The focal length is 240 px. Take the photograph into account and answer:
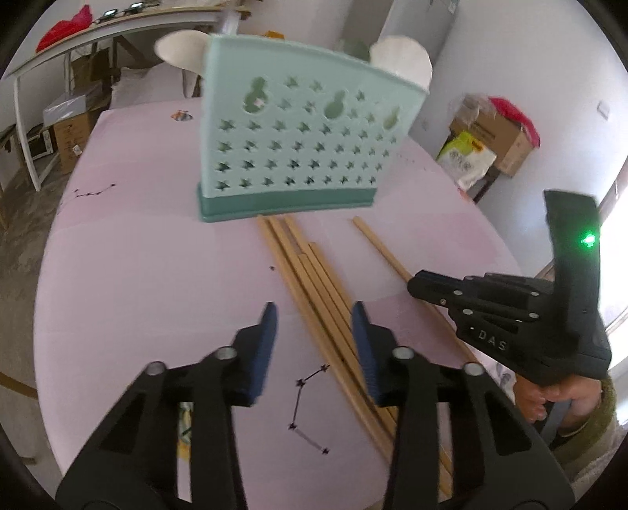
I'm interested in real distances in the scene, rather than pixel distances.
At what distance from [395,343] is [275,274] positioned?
10.6 cm

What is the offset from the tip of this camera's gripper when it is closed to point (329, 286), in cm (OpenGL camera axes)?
(1.0, 0.8, -4.2)

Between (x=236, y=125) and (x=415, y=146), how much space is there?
0.491 metres

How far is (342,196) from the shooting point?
0.772 feet

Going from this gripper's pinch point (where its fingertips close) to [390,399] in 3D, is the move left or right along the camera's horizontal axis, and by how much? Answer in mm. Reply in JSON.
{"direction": "right", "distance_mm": 24}

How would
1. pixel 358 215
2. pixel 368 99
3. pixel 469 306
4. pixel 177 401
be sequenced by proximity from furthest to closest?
pixel 358 215, pixel 368 99, pixel 469 306, pixel 177 401

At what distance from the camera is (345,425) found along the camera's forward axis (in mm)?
114

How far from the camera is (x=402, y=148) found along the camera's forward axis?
17.63 inches

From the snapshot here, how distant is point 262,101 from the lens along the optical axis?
0.128m

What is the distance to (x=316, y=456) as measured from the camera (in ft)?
0.319

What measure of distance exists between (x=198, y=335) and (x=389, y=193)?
27.0cm

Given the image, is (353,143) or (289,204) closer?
(353,143)

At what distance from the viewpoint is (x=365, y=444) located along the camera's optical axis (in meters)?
0.107

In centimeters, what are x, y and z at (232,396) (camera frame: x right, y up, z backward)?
(-2.6, -4.6, -6.2)

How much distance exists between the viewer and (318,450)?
10.0 cm

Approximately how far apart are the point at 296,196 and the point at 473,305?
166mm

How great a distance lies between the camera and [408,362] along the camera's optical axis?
2.77 inches

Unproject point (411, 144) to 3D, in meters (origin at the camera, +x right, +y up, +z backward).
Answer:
(0.221, 0.243, -0.491)

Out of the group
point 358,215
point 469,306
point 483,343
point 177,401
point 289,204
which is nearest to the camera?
point 177,401

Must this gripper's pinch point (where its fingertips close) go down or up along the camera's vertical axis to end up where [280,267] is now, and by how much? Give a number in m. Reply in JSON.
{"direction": "up", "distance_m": 0.021}

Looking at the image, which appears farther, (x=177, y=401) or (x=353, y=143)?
(x=353, y=143)

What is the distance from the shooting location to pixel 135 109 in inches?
11.55

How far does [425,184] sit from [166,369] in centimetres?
40.6

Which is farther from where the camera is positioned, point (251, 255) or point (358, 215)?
point (358, 215)

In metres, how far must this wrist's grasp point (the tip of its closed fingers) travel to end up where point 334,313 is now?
0.033

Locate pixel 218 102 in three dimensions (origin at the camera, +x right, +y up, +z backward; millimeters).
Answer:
(-58, 88, -116)

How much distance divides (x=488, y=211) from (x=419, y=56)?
161.0cm
